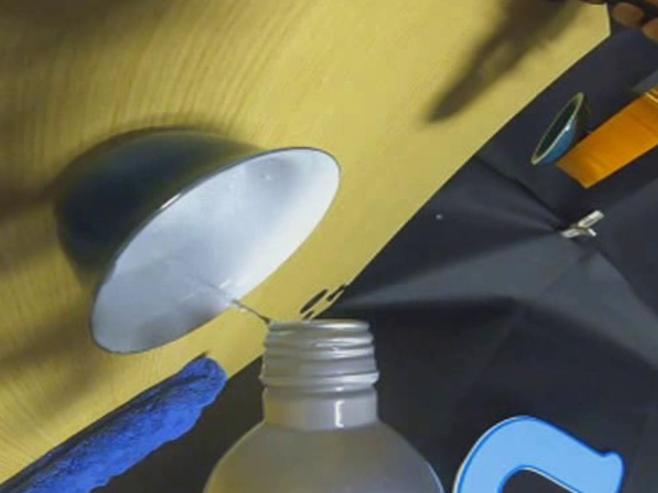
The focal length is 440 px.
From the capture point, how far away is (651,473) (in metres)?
0.436

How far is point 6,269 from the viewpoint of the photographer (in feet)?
0.337

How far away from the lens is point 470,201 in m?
0.741

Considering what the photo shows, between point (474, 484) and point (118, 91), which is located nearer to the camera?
point (118, 91)

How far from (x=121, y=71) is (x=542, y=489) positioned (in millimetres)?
685

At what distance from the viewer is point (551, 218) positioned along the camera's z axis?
0.693 metres

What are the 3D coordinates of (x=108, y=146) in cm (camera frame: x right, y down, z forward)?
(-6.0, -3.6, 10.6)

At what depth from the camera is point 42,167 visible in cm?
9.1

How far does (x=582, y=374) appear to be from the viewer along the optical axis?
1.802 ft

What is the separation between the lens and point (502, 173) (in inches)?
29.81

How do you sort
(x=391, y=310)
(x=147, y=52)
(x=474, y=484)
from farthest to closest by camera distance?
1. (x=391, y=310)
2. (x=474, y=484)
3. (x=147, y=52)

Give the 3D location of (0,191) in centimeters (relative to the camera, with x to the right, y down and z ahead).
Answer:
(-8.1, -2.2, 8.3)

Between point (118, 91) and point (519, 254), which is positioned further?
point (519, 254)

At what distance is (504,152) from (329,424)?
818 mm

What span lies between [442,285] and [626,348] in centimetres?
33.7

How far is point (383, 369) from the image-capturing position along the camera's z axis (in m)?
0.627

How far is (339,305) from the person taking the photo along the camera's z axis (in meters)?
0.694

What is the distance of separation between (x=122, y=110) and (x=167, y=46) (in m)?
0.023

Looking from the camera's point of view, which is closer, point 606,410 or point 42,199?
point 42,199

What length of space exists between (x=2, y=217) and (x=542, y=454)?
0.659 metres

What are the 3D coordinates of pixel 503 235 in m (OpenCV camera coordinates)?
(0.299, -0.034, 0.695)

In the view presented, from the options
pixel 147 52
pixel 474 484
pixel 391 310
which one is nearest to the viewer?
pixel 147 52
